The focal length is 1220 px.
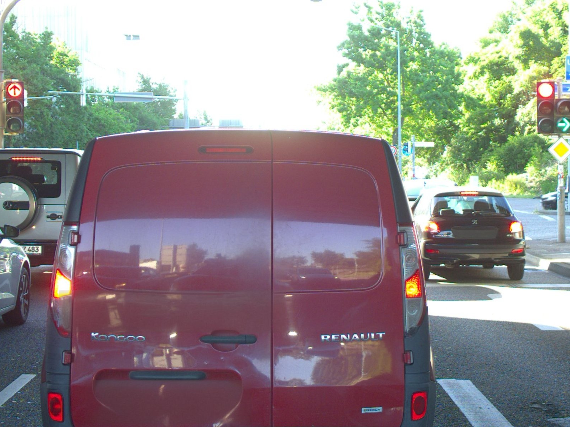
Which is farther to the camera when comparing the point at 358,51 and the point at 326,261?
the point at 358,51

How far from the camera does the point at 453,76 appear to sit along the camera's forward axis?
7189cm

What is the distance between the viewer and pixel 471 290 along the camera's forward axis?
17.0 meters

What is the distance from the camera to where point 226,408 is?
5.08 metres

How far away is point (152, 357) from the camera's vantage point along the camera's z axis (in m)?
5.09

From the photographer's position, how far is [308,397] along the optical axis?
16.6 ft

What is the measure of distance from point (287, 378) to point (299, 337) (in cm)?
17

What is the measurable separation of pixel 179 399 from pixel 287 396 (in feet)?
1.47

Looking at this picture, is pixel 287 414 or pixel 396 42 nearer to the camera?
pixel 287 414

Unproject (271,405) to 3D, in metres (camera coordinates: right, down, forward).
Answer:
(-0.06, 0.79, 5.08)

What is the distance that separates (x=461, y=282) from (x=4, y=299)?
28.2 ft

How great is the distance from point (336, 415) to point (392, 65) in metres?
68.6

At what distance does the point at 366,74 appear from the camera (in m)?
74.0

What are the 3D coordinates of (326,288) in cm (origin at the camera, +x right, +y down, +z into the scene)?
(17, 31, 510)

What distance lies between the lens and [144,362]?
16.8 ft

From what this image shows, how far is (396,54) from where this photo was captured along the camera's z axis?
7132 cm

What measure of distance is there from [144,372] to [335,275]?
0.89 metres

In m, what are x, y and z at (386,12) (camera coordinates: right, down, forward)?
(6.26, -12.30, 75.19)

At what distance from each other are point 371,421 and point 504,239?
13.1m

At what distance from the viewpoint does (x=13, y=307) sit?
11900 mm
